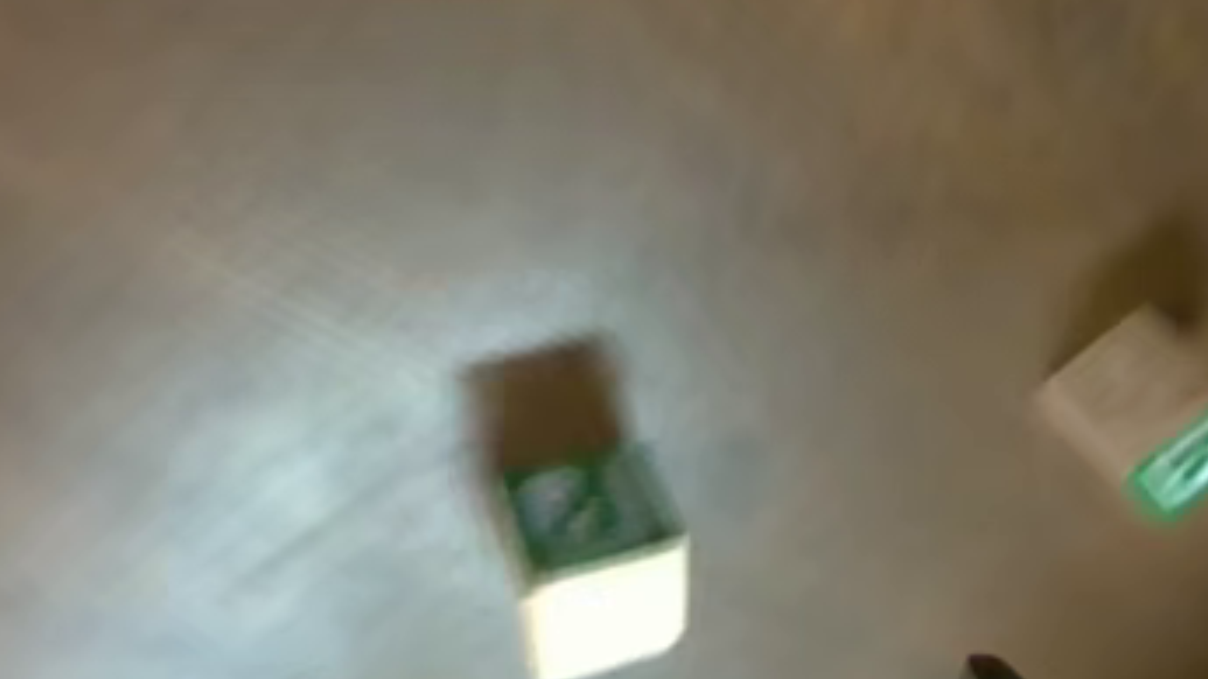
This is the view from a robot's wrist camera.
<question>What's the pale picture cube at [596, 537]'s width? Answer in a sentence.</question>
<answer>I'd put it at 1.2 inches.</answer>
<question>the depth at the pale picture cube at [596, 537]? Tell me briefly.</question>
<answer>Somewhere near 8.4 inches.</answer>
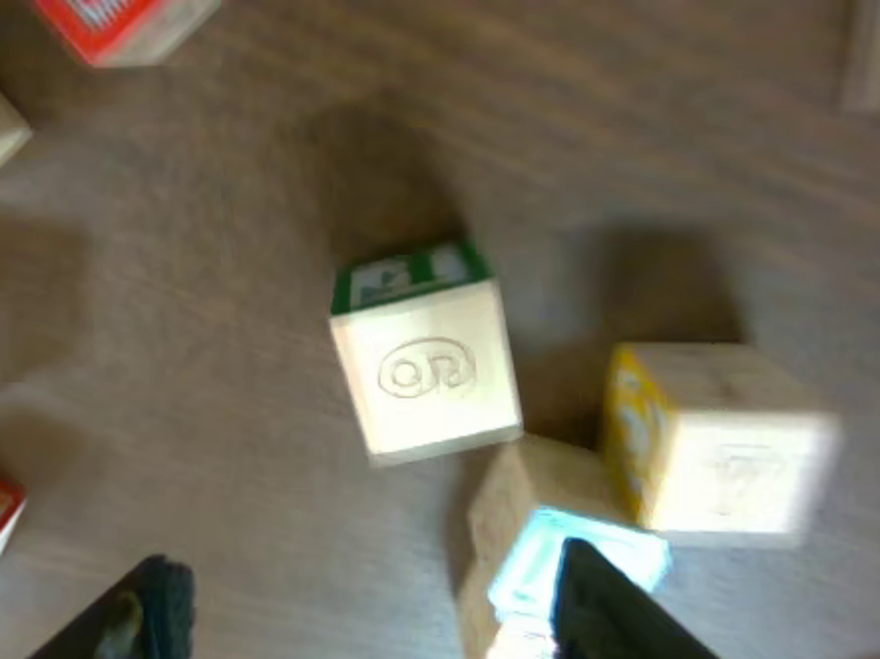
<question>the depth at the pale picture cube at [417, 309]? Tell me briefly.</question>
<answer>Somewhere near 4.5 inches.</answer>
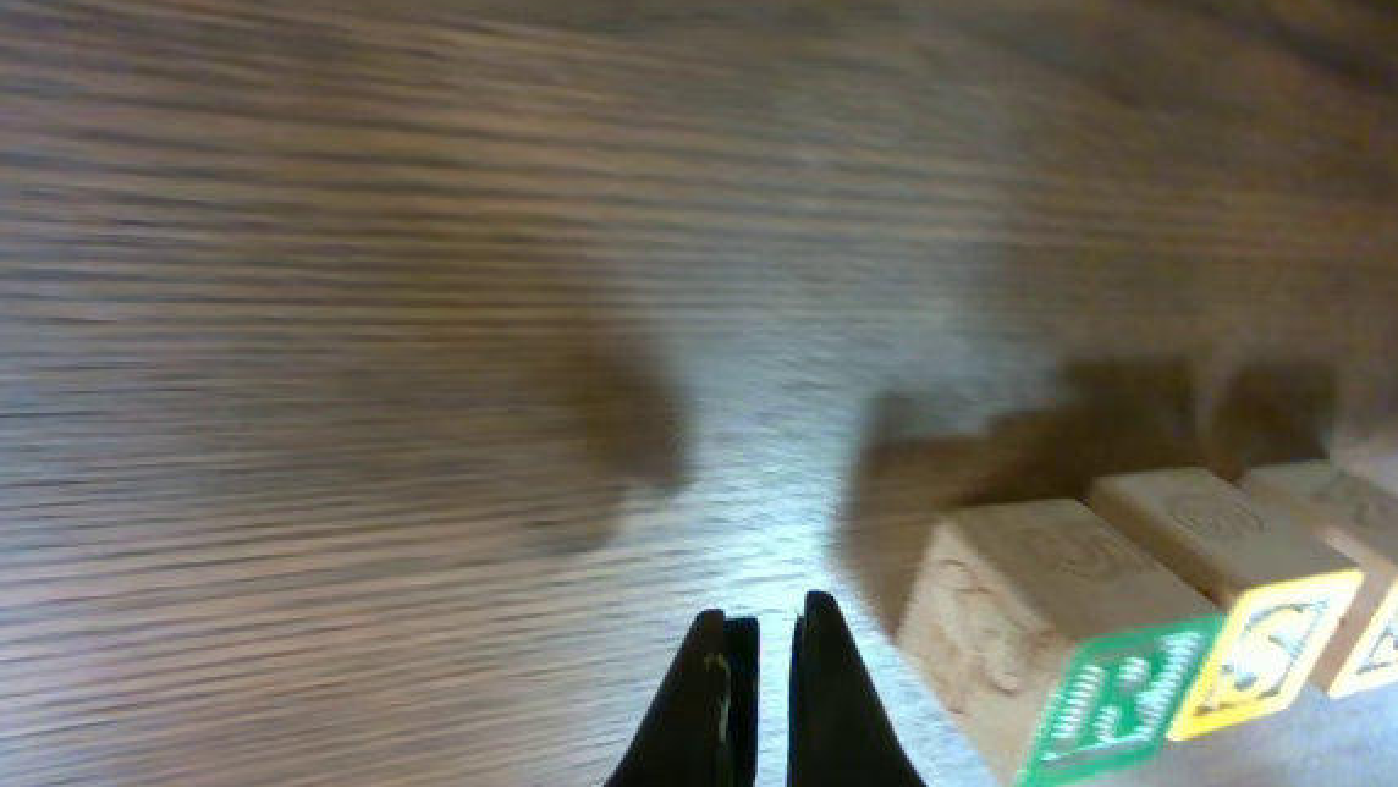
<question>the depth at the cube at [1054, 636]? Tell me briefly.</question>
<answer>Somewhere near 4.1 inches.</answer>
